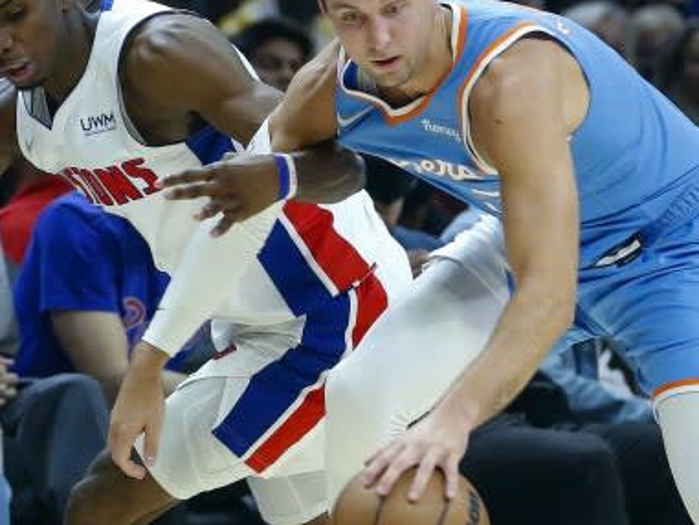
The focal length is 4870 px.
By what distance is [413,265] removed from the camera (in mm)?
13588

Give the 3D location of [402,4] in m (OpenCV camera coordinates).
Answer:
(0.09, -0.44, 8.25)

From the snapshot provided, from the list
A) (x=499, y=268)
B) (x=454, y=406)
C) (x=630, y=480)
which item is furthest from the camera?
(x=630, y=480)

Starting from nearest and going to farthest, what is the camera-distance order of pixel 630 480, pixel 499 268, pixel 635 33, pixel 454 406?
pixel 454 406 → pixel 499 268 → pixel 630 480 → pixel 635 33

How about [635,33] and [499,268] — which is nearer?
[499,268]

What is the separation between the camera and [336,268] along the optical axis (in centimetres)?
1002

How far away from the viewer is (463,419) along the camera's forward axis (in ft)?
24.7

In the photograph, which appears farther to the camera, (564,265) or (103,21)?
(103,21)

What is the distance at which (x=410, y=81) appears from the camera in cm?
846

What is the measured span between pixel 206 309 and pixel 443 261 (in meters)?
0.46

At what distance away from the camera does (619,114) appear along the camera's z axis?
28.6 ft

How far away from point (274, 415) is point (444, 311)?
110 centimetres

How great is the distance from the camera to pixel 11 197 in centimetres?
1508

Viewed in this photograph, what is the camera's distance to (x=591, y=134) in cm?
865

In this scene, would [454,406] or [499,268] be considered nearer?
[454,406]

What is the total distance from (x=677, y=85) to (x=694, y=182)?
30.0 ft

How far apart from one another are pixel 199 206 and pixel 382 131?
4.39 ft

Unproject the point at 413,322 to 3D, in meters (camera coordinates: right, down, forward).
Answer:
(0.11, 0.11, 8.64)

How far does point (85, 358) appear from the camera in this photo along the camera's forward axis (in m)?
12.9

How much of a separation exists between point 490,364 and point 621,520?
5550 mm

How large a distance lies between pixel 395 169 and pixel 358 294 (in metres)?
3.99

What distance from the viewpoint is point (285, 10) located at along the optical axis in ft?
67.1

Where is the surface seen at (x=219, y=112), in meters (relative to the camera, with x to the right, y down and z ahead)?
(-0.26, -0.30, 9.70)
